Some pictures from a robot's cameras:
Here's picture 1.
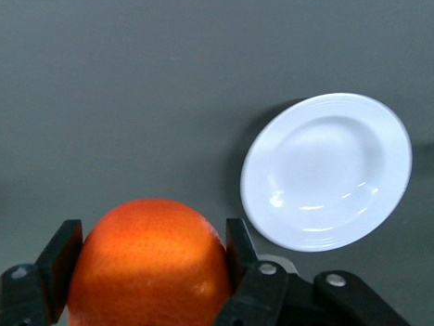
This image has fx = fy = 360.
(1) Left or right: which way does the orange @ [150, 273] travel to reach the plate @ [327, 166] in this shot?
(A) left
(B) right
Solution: (B)
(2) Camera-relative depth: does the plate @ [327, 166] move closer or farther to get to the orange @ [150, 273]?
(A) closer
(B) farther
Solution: (A)
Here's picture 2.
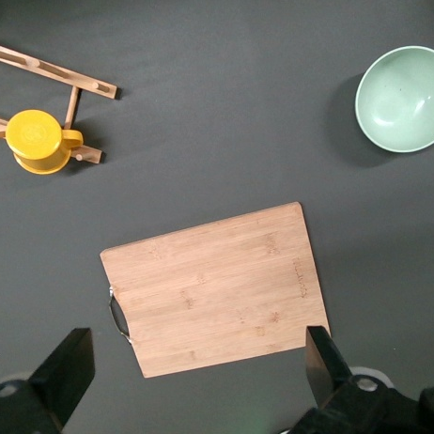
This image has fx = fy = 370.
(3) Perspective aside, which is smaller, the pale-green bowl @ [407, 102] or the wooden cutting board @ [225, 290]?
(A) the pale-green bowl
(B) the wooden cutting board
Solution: (A)
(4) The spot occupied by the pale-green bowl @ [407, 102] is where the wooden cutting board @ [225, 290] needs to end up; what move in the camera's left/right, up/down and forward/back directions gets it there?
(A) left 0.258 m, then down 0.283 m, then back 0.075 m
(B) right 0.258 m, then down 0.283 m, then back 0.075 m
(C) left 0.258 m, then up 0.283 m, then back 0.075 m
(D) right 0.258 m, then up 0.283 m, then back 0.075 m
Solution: (D)
